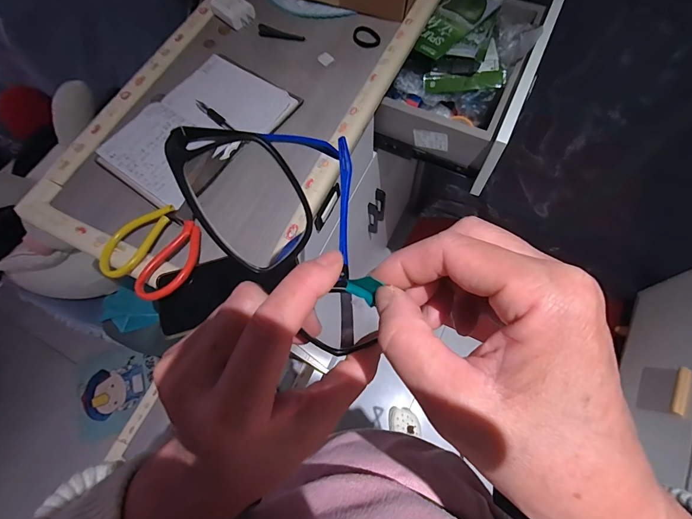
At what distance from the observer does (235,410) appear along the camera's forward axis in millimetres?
140

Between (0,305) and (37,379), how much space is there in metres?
0.309

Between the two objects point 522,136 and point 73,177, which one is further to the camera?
point 522,136

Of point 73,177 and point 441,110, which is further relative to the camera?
point 441,110

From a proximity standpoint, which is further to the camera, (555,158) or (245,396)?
(555,158)

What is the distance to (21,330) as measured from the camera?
1.368 meters

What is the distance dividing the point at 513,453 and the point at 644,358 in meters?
1.361

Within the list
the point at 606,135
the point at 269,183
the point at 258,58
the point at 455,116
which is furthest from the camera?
the point at 606,135

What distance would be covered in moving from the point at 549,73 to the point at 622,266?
28.82 inches

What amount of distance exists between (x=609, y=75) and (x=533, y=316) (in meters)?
1.156

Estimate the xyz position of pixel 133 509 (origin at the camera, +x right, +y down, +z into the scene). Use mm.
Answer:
(-115, 135, 199)

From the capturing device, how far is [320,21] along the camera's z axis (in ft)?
2.021

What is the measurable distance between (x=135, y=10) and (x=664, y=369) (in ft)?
5.566

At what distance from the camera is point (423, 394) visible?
0.128m

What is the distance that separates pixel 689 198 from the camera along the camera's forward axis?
3.508 feet

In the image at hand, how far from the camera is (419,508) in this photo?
0.289 m

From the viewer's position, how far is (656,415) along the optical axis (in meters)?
0.963

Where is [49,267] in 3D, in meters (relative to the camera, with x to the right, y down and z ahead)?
(-0.723, 0.019, 0.892)

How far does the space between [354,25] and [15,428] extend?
70.54 inches

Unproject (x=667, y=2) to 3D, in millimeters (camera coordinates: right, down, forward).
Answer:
(738, -589, 805)

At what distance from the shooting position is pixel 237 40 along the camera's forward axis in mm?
617

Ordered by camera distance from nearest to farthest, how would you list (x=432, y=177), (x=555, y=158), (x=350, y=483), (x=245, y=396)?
(x=245, y=396) → (x=350, y=483) → (x=555, y=158) → (x=432, y=177)

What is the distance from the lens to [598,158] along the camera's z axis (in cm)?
102.2
